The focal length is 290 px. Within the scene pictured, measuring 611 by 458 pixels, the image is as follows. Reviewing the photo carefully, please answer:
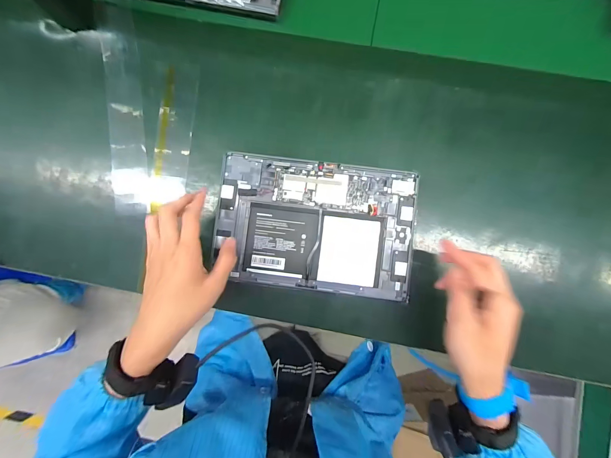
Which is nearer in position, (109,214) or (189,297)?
(189,297)

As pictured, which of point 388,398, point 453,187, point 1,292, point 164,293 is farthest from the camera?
point 1,292

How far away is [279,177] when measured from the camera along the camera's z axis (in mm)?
388

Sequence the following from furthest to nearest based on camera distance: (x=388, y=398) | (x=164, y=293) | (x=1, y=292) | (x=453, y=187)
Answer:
(x=1, y=292) → (x=388, y=398) → (x=453, y=187) → (x=164, y=293)

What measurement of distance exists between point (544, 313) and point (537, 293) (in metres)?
0.026

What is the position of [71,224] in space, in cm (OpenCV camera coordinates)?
(-33.6, -0.6, 42.1)

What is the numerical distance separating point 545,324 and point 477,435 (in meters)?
0.179

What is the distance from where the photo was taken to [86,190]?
41.7 centimetres

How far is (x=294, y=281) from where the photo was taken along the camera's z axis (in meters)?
0.383

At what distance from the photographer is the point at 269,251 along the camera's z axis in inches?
15.18

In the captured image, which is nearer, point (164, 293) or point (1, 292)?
point (164, 293)

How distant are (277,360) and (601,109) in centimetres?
59.1

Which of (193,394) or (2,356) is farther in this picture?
(2,356)

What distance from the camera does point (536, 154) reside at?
0.392 m

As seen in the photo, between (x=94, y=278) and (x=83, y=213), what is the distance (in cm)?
9.7

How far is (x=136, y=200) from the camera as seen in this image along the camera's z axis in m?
0.413

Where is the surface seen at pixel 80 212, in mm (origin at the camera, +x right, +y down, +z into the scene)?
(-321, -23, 419)

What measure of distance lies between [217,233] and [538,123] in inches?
17.64

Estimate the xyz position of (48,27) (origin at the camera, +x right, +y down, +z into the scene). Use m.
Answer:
(-0.368, -0.289, 0.422)

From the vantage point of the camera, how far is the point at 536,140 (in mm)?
391

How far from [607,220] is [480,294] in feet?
0.853

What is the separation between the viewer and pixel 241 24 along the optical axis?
0.409 m

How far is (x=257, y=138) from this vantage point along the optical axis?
41.2 centimetres
